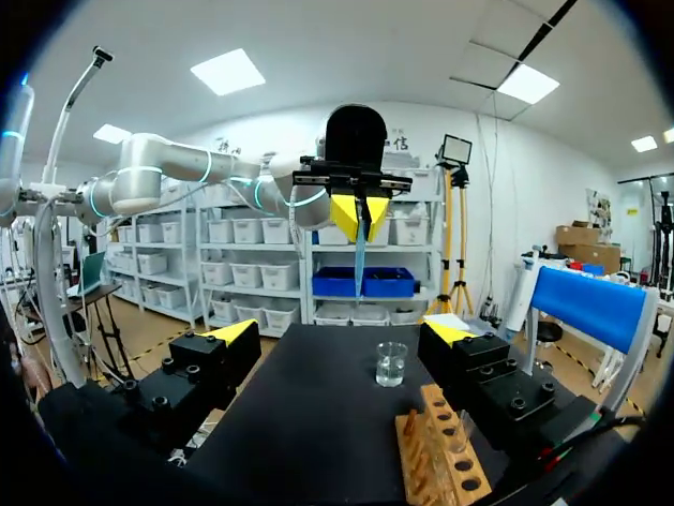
<question>Which is at less depth: the spot at (428, 146) or the spot at (460, 273)? Use a full sentence.</question>
<answer>From the camera's viewpoint, the closer of the spot at (428, 146) and the spot at (460, 273) is the spot at (460, 273).</answer>
<question>I want to know how far the spot at (290, 94) is from the camera. I need it in m. Use a full sentence.</question>
<answer>The spot at (290, 94) sits 2.05 m from the camera.</answer>
<question>Please give distance of the spot at (365, 318) from the spot at (460, 273). I need it in m. Use a full sentence.</question>
<answer>The segment joining the spot at (365, 318) and the spot at (460, 273) has a length of 0.96 m.</answer>
<question>what is distance of the spot at (204, 224) to the camera
I need it in m. Use a full sentence.</question>
<answer>From where the picture was taken, the spot at (204, 224) is about 2.31 m away.</answer>
<question>depth from camera for the spot at (365, 318)
I need it in m. Use a full sentence.</question>
<answer>The spot at (365, 318) is at a depth of 1.92 m.</answer>
<question>The spot at (270, 258) is less than 5.5 m from camera, true? (Y/N)</question>
<answer>Y</answer>
<question>Calculate the distance from the spot at (428, 146) to the spot at (290, 94). I need it in m. Use a full sentence.</question>
<answer>distance from the spot at (428, 146) to the spot at (290, 94) is roughly 1.66 m</answer>
<question>Tell me the distance from the viewpoint to the spot at (480, 243). I need it in m. Use a full sentence.</question>
<answer>The range from the camera to the spot at (480, 243) is 2.19 m.</answer>
